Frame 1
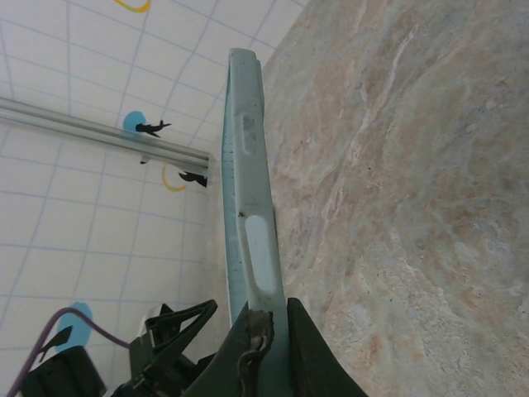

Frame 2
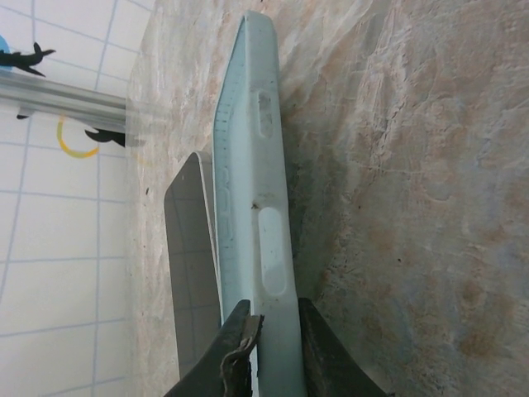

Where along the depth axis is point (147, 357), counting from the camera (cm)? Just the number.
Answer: 28.3
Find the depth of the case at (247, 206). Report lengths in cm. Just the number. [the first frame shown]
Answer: 8.9
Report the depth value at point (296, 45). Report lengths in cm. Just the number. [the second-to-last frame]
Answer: 43.6
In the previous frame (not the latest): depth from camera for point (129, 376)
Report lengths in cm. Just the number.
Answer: 53.8
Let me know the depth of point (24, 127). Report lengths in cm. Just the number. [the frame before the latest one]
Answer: 60.8
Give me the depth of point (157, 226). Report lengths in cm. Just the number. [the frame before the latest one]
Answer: 66.6
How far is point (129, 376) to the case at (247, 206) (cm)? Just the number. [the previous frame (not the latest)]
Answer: 58.4
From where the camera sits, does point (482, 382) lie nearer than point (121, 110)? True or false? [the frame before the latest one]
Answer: true
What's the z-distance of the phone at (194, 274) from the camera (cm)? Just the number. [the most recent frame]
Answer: 18.2
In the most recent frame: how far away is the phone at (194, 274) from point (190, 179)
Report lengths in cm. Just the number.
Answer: 5.5
